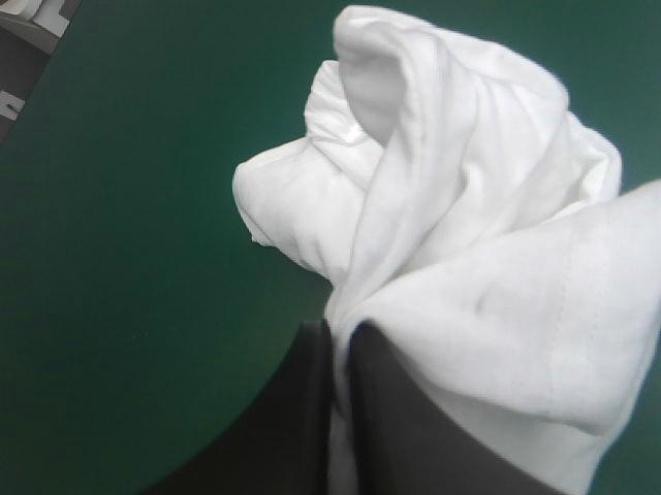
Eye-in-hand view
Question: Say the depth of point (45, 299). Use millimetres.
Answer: 461 millimetres.

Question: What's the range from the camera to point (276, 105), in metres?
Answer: 0.394 metres.

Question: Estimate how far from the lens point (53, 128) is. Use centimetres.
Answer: 54.1 centimetres.

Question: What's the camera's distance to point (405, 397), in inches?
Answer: 3.3 inches.

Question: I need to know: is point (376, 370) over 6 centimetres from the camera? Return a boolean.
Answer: True

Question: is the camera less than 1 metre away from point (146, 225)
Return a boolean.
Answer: True

